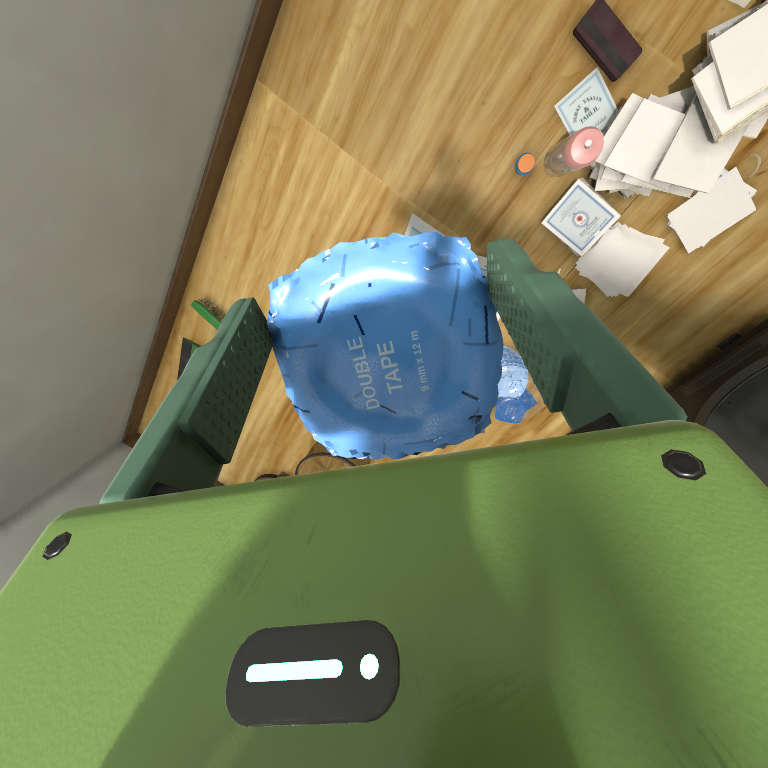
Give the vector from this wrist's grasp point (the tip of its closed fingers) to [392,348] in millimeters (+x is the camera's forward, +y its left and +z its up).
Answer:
(6, -10, -23)

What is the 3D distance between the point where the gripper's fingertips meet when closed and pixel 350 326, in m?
0.017

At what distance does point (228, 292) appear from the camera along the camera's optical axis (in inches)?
46.68

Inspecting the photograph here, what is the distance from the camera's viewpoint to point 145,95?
665mm

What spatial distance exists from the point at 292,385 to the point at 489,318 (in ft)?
0.309

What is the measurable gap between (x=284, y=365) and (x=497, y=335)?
0.319 ft

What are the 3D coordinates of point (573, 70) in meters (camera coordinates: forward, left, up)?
(0.769, -0.451, 0.747)

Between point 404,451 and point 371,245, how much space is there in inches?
4.03

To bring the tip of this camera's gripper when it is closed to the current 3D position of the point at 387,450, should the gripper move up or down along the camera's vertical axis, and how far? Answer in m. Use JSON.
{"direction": "down", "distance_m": 0.074}

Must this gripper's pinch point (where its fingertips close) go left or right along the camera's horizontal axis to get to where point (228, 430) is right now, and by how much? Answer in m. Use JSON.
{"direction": "left", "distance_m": 0.045}

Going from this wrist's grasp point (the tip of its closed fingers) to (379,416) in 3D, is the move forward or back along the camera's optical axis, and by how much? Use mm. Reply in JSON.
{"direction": "forward", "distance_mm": 23}

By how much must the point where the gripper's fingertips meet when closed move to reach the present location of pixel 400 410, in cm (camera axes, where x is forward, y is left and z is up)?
(2.2, -1.4, -5.3)

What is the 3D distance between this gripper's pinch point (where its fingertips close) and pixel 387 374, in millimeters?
38

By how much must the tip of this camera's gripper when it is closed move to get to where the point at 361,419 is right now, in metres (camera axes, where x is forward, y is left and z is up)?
(0.022, 0.006, -0.057)

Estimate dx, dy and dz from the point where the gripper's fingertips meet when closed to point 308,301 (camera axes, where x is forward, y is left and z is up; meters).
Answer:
(-0.005, 0.026, -0.005)

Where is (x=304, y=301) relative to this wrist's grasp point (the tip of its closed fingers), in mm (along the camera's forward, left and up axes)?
(-5, 28, -5)

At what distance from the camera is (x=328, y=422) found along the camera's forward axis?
0.162 m

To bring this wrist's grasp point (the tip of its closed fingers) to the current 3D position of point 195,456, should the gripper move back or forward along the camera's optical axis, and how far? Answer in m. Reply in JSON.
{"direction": "back", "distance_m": 0.046}

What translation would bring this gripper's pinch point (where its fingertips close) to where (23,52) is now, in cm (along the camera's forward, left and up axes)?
(33.5, 52.6, 44.9)

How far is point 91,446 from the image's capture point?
1340mm
